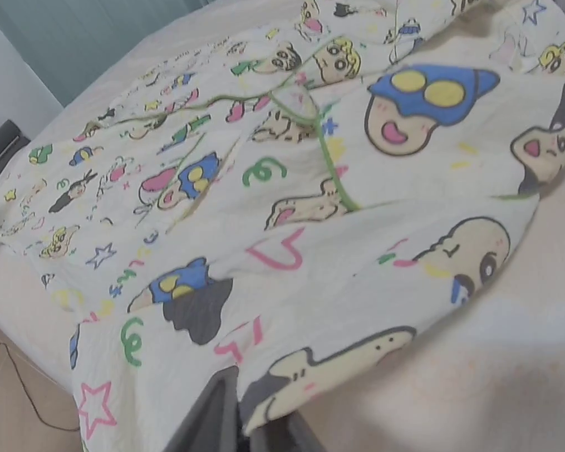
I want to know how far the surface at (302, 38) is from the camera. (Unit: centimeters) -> Maybe 27.0cm.
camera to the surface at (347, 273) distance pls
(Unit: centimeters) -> The camera is 9.5cm from the surface at (347, 273).
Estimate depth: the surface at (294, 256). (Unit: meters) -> I'd estimate 0.106m.
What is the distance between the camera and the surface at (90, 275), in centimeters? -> Close to 15.6cm.
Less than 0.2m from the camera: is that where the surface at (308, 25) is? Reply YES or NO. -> NO
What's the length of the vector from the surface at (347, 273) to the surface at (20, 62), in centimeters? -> Roughly 289.7cm in a straight line.
